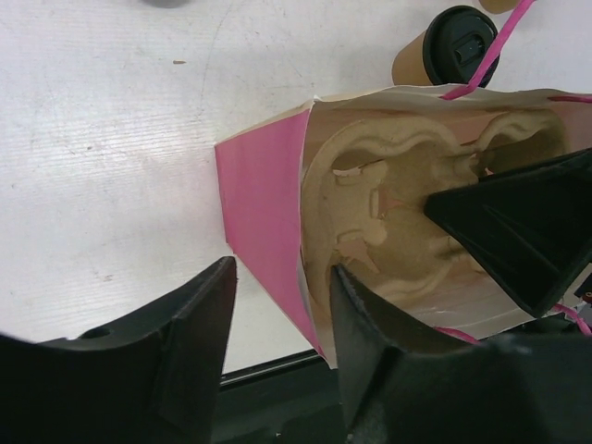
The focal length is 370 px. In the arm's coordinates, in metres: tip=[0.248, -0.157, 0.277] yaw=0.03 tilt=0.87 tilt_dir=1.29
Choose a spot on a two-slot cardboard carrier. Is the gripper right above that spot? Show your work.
Two-slot cardboard carrier: at (354, 190)
Where the gripper would land: (210, 224)
Error right in the picture ~ 0.070 m
Error up in the picture ~ 0.034 m
Picture right, in the arm's axes = (cos(yaw), sin(yaw)) = (cos(0.03), sin(0.03)) = (1.000, 0.030)
Picture up, in the arm's axes = (-sin(yaw), cos(yaw)) = (-0.030, 1.000)
Move = error right * picture right + error up * picture up = 0.070 * (1.000, 0.030) + 0.034 * (-0.030, 1.000) = (0.069, 0.036) m
Goal = tip + move = (0.248, -0.157) + (0.069, 0.036) = (0.317, -0.121) m
Length of the move = sqrt(0.069**2 + 0.036**2) = 0.078 m
Lined up (within 0.02 m)? 0.078 >= 0.02, so no
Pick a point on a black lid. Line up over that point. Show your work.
Black lid: at (459, 37)
Where the gripper would land: (210, 224)
Error right in the picture ~ 0.229 m
Error up in the picture ~ 0.187 m
Picture right, in the arm's axes = (cos(yaw), sin(yaw)) = (cos(0.03), sin(0.03)) = (1.000, 0.030)
Picture up, in the arm's axes = (-sin(yaw), cos(yaw)) = (-0.030, 1.000)
Move = error right * picture right + error up * picture up = 0.229 * (1.000, 0.030) + 0.187 * (-0.030, 1.000) = (0.223, 0.194) m
Goal = tip + move = (0.248, -0.157) + (0.223, 0.194) = (0.471, 0.037) m
Length of the move = sqrt(0.223**2 + 0.194**2) = 0.296 m
Lined up already (within 0.02 m)? 0.296 >= 0.02, so no
